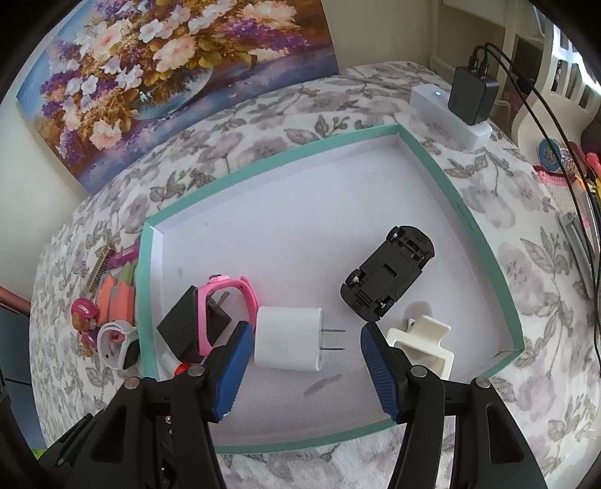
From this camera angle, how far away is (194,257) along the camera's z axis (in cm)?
21.3

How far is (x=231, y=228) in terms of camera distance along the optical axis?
215 millimetres

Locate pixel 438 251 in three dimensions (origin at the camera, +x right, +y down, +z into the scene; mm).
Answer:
(110, -11, 168)

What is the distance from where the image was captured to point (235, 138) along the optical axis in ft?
0.898

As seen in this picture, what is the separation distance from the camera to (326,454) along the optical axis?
0.434ft

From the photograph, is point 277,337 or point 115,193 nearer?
point 277,337

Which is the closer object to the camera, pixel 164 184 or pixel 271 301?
pixel 271 301

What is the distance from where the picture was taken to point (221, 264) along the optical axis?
0.203m

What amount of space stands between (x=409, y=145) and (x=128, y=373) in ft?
1.286

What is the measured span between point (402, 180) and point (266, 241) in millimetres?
141

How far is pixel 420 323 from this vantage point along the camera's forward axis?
0.413 ft

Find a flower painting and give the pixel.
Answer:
[150,75]

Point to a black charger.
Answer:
(474, 96)

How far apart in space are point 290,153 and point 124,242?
0.262m

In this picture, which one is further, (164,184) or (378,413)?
(164,184)

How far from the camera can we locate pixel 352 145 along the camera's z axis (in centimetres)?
20.4

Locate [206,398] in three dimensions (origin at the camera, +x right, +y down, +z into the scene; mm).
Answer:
(-34, 46, 66)

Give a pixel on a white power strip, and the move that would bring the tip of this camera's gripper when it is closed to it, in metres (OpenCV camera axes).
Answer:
(449, 116), offset (0.173, -0.215, 0.064)

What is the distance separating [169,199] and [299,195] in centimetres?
18.4

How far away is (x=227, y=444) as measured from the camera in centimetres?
14.5
